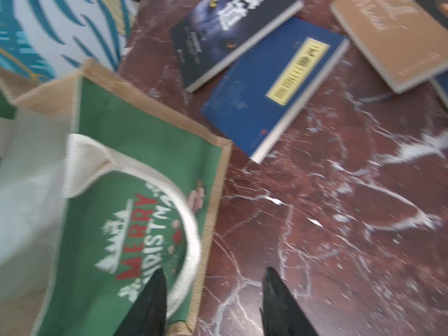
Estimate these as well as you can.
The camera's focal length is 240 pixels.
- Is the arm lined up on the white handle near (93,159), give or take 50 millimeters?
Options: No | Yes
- No
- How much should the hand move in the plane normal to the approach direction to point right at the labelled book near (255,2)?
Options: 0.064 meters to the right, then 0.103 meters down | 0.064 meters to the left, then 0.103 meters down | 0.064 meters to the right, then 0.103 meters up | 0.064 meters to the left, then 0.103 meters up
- 0.064 meters to the right, then 0.103 meters up
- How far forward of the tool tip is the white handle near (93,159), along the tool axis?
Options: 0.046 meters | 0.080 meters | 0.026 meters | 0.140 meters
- 0.080 meters
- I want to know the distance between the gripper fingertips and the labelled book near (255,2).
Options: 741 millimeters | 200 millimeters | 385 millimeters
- 385 millimeters
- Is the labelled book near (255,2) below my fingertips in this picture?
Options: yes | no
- no
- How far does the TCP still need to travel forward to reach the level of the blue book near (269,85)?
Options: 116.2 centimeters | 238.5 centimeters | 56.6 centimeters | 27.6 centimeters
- 27.6 centimeters
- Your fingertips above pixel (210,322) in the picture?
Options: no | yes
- yes
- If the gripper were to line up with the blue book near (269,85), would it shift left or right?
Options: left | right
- right
